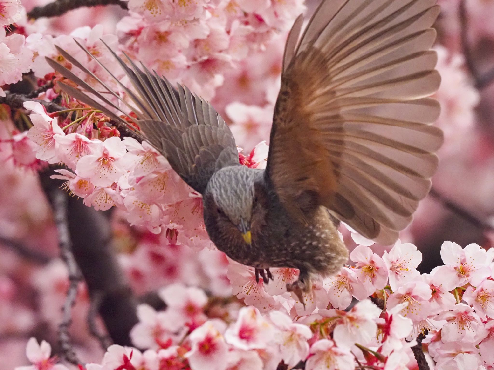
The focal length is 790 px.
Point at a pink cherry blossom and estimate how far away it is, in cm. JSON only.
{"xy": [44, 133], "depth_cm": 47.5}
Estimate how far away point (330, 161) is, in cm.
41.0
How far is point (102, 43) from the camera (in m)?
0.550
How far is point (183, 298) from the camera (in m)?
0.689
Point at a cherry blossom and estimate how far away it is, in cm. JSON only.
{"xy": [354, 324], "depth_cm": 40.5}
